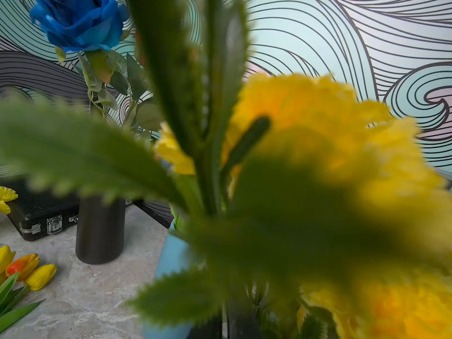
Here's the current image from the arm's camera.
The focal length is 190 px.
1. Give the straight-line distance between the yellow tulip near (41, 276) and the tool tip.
~446 millimeters
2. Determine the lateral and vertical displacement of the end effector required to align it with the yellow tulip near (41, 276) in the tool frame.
337 millimeters left, 239 millimeters down
